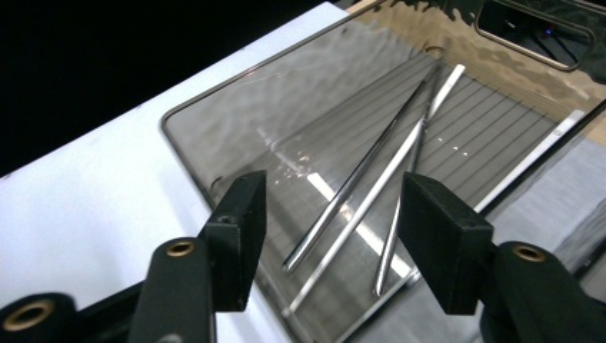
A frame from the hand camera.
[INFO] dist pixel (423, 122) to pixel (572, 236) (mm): 122
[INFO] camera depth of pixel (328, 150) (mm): 248
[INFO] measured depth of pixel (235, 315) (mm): 189
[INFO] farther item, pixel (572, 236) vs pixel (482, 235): pixel (572, 236)
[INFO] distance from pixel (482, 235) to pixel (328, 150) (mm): 184
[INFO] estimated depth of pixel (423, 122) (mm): 252
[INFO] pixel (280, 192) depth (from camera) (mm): 233
